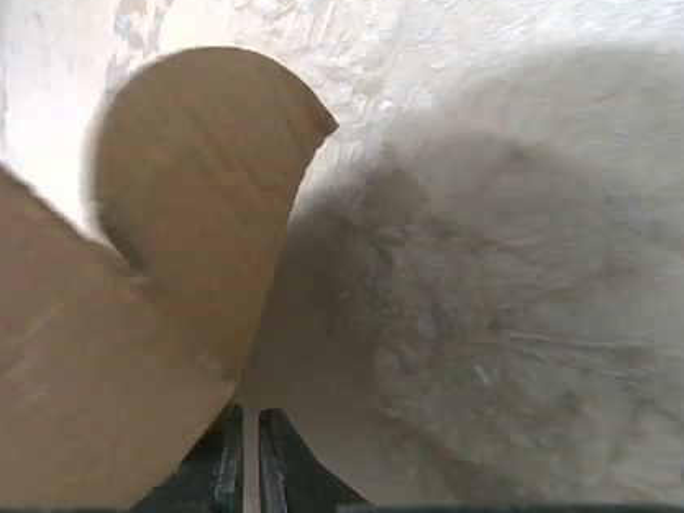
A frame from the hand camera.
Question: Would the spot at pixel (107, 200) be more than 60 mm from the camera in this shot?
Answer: yep

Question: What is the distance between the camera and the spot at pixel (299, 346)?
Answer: From the lens, the spot at pixel (299, 346) is about 187 mm away.

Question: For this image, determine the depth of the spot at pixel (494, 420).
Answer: The estimated depth of the spot at pixel (494, 420) from the camera is 134 mm.

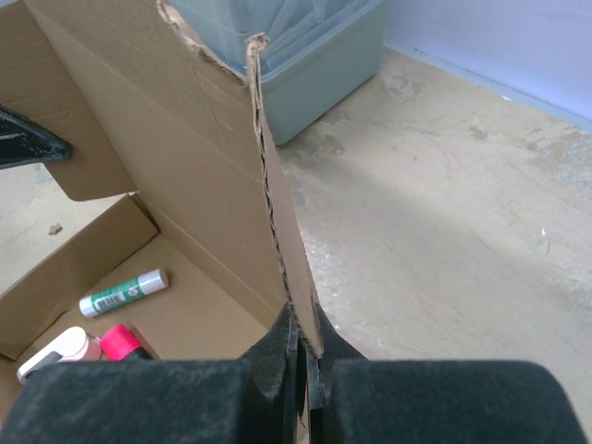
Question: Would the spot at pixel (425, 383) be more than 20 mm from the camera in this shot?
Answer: yep

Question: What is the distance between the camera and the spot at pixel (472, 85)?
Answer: From the lens, the spot at pixel (472, 85) is about 483 mm away.

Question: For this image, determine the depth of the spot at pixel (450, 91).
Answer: The estimated depth of the spot at pixel (450, 91) from the camera is 484 mm.

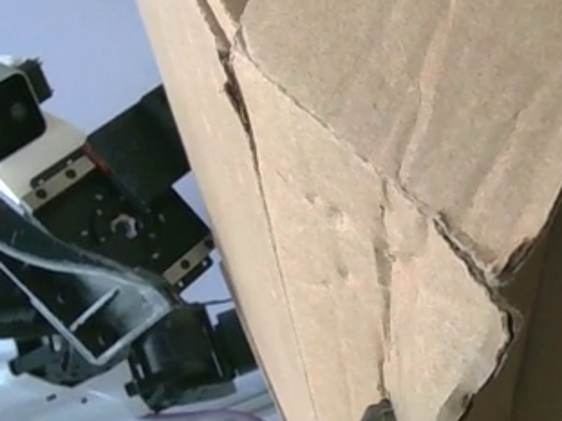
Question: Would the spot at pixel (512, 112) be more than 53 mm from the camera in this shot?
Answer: yep

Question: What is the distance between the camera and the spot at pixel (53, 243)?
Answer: From the lens, the spot at pixel (53, 243) is about 417 mm away.

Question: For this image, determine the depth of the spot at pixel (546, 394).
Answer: The estimated depth of the spot at pixel (546, 394) from the camera is 208 mm.

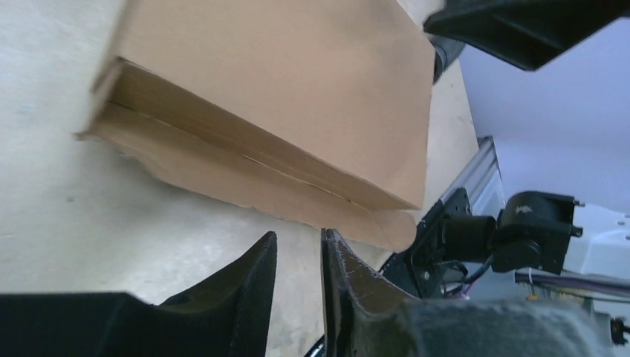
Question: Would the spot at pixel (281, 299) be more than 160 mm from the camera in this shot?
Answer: yep

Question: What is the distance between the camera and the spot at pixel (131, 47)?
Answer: From the lens, the spot at pixel (131, 47) is about 137 mm away.

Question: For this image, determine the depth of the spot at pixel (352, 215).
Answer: The estimated depth of the spot at pixel (352, 215) from the camera is 282 mm.

